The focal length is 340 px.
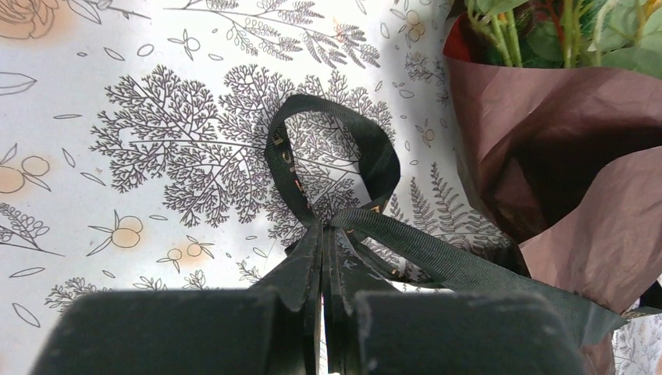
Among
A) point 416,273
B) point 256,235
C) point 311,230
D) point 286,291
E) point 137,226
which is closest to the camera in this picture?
point 286,291

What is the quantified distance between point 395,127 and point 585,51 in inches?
4.59

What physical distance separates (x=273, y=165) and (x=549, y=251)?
0.143 meters

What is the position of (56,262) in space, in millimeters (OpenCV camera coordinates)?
(-117, 30, 141)

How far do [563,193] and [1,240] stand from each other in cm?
28.8

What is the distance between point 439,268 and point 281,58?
0.426 ft

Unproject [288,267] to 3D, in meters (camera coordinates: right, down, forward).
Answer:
(-0.012, 0.021, 0.093)

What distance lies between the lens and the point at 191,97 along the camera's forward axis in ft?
0.508

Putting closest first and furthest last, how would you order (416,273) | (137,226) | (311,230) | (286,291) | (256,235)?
(286,291) → (311,230) → (137,226) → (256,235) → (416,273)

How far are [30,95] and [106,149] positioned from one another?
31 millimetres

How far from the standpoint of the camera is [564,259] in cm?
17.0

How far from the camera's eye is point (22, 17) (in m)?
0.126

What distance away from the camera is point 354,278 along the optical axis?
8.5cm

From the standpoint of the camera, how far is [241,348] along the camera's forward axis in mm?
30

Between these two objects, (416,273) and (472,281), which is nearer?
(472,281)

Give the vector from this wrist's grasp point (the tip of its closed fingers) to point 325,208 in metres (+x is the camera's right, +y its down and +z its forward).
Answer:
(-0.002, -0.009, 0.045)

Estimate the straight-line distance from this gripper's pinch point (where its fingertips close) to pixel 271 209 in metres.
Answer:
0.044

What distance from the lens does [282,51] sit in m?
0.170

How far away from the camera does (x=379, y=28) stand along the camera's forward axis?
193mm

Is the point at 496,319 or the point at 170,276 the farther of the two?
the point at 170,276

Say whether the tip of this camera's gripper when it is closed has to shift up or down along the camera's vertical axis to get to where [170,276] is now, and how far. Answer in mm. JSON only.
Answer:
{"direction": "down", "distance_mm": 22}

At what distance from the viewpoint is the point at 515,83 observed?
153mm

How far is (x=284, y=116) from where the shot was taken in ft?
0.568

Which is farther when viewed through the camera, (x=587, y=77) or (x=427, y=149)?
(x=427, y=149)

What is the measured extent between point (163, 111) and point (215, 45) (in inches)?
1.54

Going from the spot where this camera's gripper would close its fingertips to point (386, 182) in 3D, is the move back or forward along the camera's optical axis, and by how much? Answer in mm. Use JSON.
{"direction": "forward", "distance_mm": 54}

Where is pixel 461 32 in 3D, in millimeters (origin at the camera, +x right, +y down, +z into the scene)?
(73, -90, 189)
